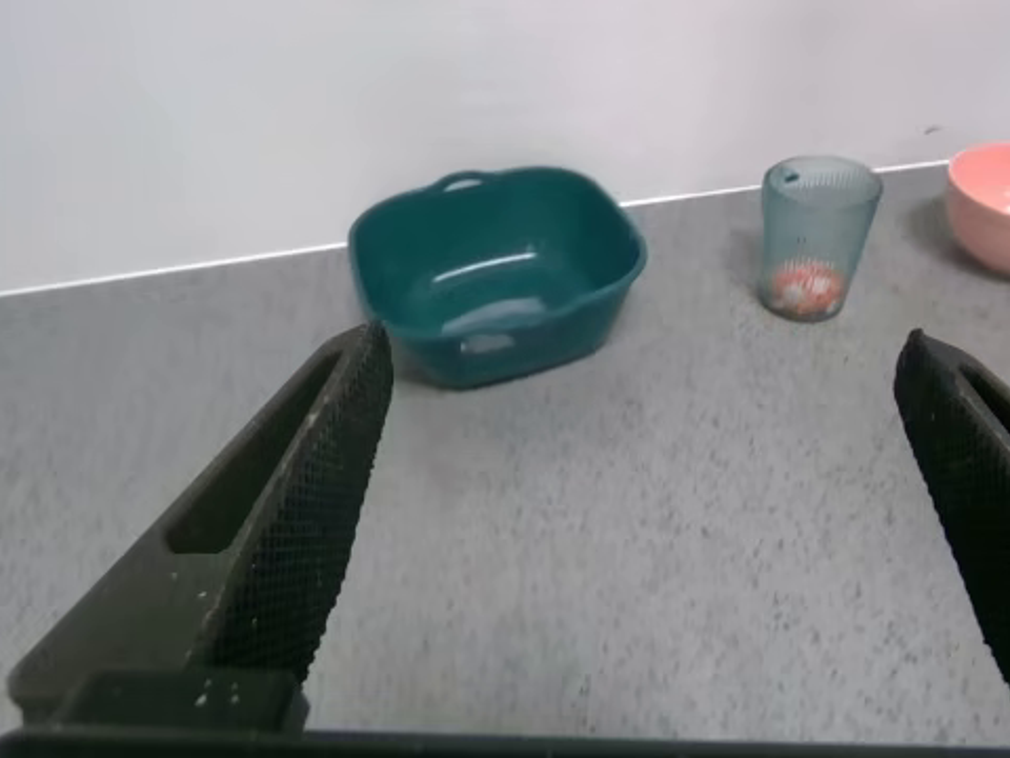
Set the gripper width for the cup: how wide is it? Tell me briefly.
Approximately 7.4 centimeters.
What is the real-world size of the cup at its longest? Tell me briefly.
13.1 centimeters, roughly.
How far off is the tub from whoever took this picture? Tell me briefly.
Looks like 61.4 centimeters.
